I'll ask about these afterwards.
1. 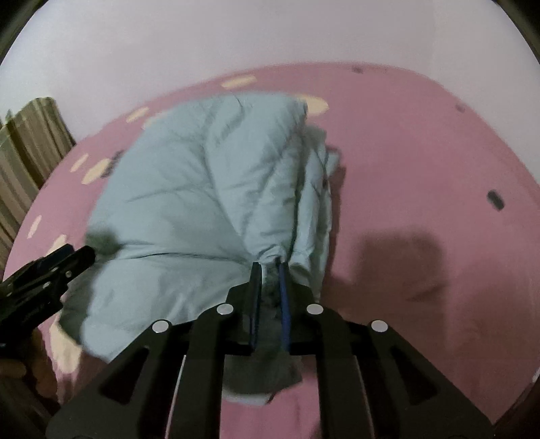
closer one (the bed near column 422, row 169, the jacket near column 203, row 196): The jacket.
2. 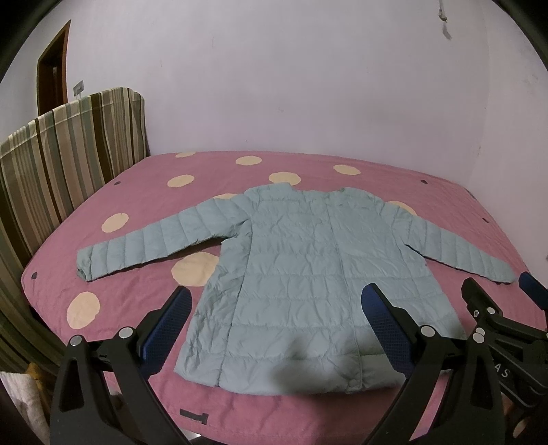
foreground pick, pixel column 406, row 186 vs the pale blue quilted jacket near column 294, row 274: The pale blue quilted jacket near column 294, row 274.
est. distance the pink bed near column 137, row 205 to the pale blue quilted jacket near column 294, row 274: 54.9 centimeters.
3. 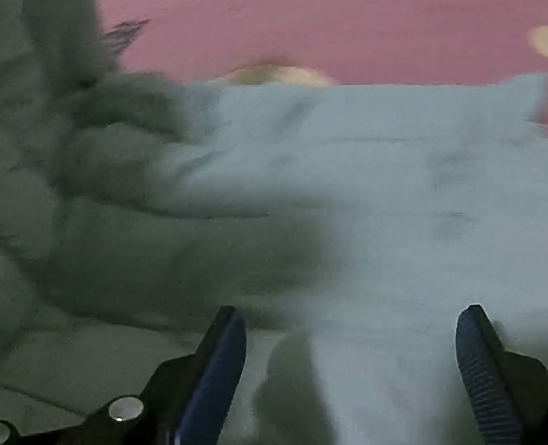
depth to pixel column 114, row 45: 41.7 centimeters.
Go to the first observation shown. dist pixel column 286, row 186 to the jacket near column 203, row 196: 6.3 centimeters.
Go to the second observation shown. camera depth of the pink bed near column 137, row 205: 57.0 centimeters.
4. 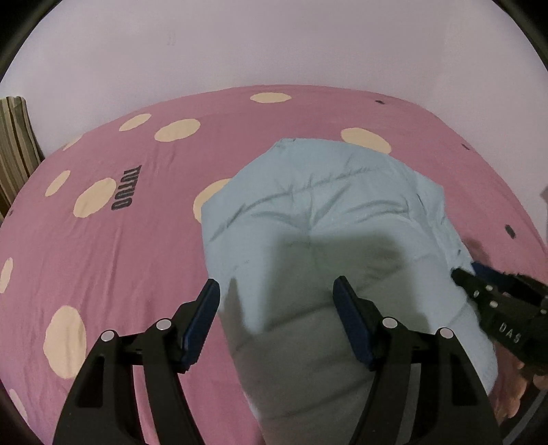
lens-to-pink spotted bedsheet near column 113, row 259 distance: 19.4 centimeters.
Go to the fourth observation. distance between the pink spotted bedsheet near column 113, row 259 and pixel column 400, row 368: 27.6 centimeters.
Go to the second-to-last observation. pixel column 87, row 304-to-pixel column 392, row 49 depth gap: 16.9 centimeters.
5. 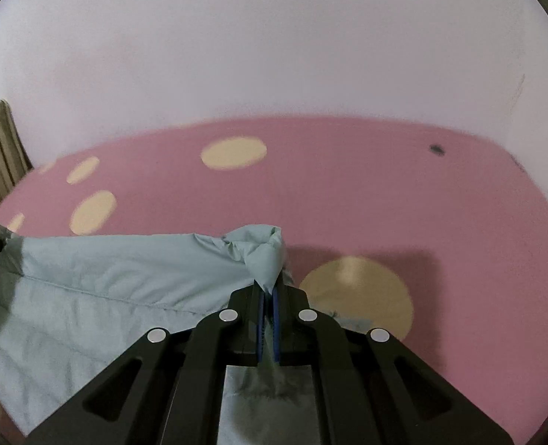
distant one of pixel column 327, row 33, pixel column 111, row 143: Pixel column 111, row 143.
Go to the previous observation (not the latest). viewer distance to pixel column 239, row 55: 46.7 centimeters.
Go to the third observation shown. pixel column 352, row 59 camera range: 34.3 centimeters.
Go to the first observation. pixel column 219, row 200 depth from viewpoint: 15.1 centimeters.
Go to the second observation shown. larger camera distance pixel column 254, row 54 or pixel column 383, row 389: Pixel column 254, row 54.
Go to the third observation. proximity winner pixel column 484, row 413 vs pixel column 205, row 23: Pixel column 484, row 413.
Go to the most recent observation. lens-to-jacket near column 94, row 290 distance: 18.6 centimeters.
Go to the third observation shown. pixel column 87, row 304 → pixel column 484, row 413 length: 15.1 centimeters.
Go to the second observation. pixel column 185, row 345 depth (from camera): 23.4 centimeters.
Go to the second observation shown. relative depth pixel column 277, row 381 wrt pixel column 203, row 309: -8.0 centimeters.
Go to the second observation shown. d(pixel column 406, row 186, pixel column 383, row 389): 71.7 centimeters.
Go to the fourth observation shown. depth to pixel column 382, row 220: 15.8 centimeters.
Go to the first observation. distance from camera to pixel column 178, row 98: 55.7 centimeters.
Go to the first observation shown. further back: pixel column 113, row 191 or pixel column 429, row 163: Pixel column 429, row 163.
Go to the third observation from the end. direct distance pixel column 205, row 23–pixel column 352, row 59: 16.0 centimeters.
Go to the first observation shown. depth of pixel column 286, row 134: 15.5 centimeters.
